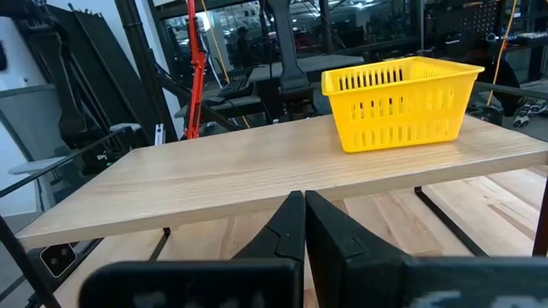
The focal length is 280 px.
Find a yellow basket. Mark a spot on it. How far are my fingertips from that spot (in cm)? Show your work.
Where the fingertips would meet: at (304, 202), depth ≈ 10.9 cm
Yellow basket: at (398, 98), depth ≈ 22.8 cm
Ahead = object depth - fingertip depth = 22.8 - 10.9 = 11.9 cm
Right of the fingertips ≈ 8.9 cm
Down from the fingertips ≈ -6.5 cm
Total distance = √(ahead² + right² + down²) = √(11.9² + 8.9² + (-6.5)²) = 16.2 cm
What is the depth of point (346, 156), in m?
0.237
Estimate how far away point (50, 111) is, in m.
1.909
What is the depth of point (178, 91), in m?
0.783
